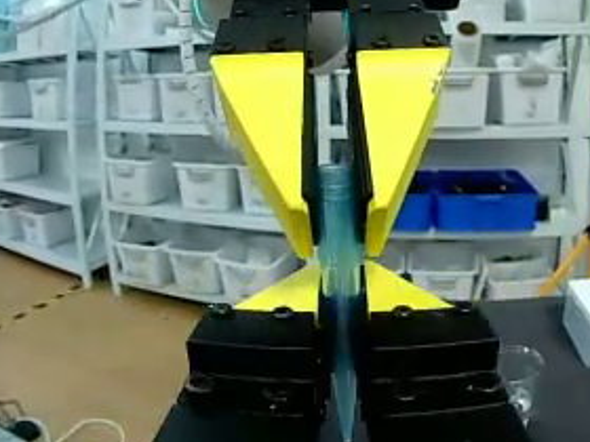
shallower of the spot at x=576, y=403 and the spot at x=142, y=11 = the spot at x=576, y=403
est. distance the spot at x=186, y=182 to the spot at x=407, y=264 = 1.12 m
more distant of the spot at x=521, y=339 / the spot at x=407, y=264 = the spot at x=407, y=264
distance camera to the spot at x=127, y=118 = 2.16 m
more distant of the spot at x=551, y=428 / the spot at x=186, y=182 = the spot at x=186, y=182
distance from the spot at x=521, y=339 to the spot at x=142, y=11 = 2.13 m
